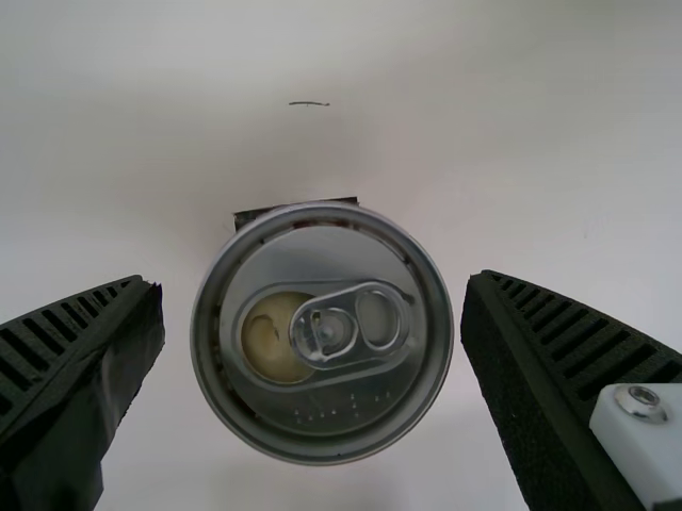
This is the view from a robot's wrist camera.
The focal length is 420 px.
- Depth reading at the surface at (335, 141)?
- about 23.8 centimetres
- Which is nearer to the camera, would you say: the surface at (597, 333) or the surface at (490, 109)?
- the surface at (597, 333)
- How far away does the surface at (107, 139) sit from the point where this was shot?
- about 22.4 centimetres
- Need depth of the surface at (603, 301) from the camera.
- about 25.6 centimetres
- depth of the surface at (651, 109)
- about 25.8 centimetres
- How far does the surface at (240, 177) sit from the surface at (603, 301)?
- about 23.2 centimetres
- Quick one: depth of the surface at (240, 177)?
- about 23.2 centimetres
